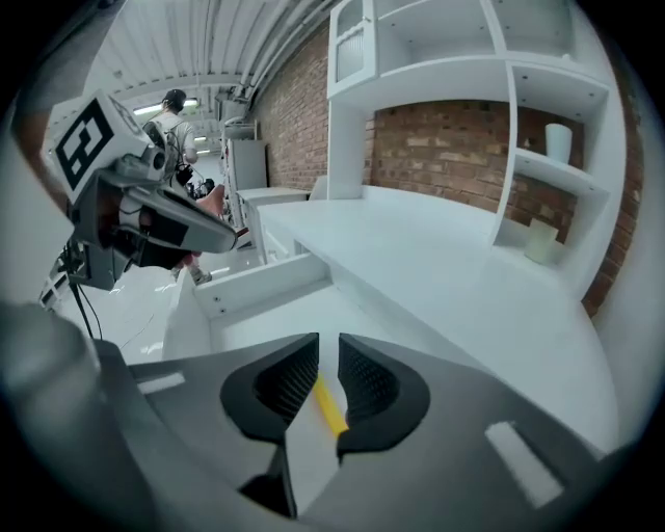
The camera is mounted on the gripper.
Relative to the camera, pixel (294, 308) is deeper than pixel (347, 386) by 9 inches.
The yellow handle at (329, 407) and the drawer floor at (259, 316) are 8 inches apart.
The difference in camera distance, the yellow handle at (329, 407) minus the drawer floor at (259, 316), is -5 inches.
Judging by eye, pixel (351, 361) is 4 inches from the camera.
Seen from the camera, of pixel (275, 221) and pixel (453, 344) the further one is pixel (275, 221).
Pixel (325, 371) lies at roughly 8 inches from the camera.
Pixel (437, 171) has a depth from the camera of 23 inches.
